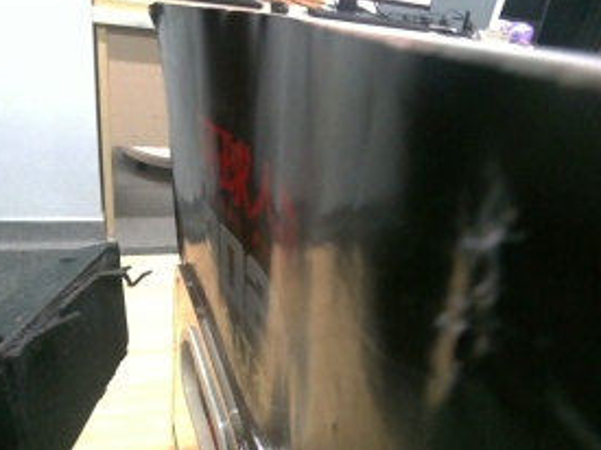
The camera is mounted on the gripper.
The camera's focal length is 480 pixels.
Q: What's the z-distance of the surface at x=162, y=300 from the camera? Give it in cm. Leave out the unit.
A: 42.0
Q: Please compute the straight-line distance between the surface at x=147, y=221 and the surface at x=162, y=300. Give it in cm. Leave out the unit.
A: 134.3
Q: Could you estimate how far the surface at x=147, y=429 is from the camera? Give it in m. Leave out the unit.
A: 0.306
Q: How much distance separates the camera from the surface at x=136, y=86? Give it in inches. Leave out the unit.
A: 54.1
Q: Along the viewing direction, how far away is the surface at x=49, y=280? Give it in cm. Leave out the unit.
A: 7.4
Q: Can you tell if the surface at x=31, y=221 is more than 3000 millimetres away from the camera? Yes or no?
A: no
